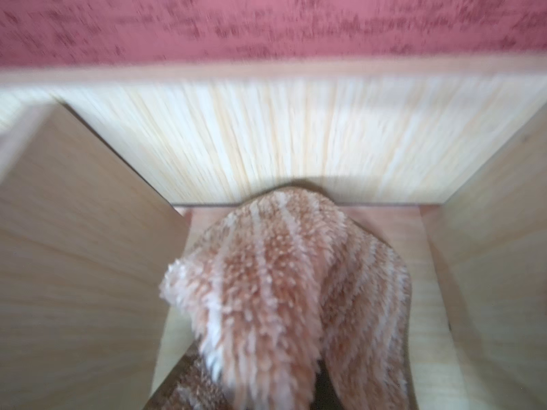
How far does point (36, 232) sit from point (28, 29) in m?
0.406

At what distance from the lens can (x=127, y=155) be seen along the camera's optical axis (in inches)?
4.66

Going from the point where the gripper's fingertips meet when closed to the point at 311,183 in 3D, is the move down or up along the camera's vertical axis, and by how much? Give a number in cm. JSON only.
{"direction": "up", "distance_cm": 6.0}

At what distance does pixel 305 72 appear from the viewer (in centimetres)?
8.0

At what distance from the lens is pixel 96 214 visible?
0.108 m

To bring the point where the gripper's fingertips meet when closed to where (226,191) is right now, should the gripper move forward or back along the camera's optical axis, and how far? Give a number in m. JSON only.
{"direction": "forward", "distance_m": 0.046}

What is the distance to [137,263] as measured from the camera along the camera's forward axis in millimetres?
134

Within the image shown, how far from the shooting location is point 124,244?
0.124m

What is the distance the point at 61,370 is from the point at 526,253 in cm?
19.4

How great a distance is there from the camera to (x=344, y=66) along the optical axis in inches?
3.12

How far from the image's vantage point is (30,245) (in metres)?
0.085

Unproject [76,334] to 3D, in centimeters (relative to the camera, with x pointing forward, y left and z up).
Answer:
(10.2, 8.0, -4.9)

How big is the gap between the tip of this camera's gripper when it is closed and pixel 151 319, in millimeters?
97

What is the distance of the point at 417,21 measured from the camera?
0.271m

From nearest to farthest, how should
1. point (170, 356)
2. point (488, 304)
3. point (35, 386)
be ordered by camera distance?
point (35, 386) → point (488, 304) → point (170, 356)

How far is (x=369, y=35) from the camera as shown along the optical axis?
28.9cm

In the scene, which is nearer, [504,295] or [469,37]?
[504,295]

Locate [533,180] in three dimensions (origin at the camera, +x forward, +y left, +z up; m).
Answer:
(0.085, -0.106, 0.009)

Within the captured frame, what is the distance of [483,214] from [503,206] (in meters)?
0.012

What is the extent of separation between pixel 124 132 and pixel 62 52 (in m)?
0.381

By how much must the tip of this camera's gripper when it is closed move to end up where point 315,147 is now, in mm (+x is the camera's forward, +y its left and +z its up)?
(11, -12, 74)

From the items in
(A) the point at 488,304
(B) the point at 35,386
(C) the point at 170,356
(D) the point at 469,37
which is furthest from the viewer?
(D) the point at 469,37

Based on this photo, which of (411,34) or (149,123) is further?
(411,34)

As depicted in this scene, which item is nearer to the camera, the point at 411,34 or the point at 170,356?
the point at 170,356

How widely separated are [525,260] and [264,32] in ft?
1.100

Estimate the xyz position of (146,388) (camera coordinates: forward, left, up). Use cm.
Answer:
(14.3, 7.3, -10.0)

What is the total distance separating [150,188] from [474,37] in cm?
41.4
